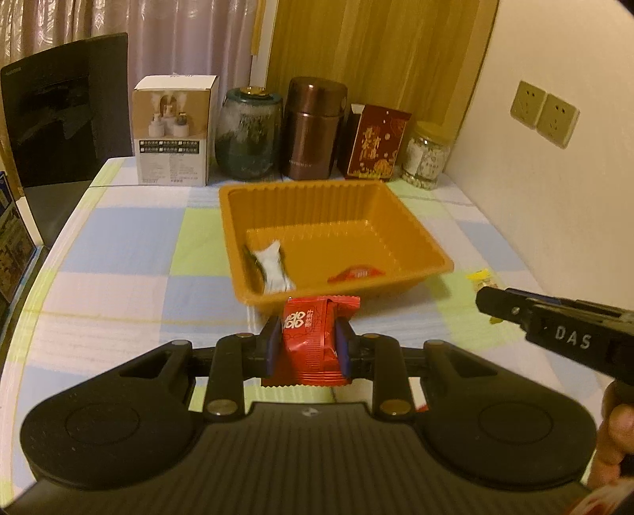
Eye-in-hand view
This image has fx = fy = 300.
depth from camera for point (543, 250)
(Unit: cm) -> 46.1
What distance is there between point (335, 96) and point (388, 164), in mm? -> 198
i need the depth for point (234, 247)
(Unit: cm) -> 32.2
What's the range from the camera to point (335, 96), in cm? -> 48.4
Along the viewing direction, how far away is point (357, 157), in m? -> 0.580
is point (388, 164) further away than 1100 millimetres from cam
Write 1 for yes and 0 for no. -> 0
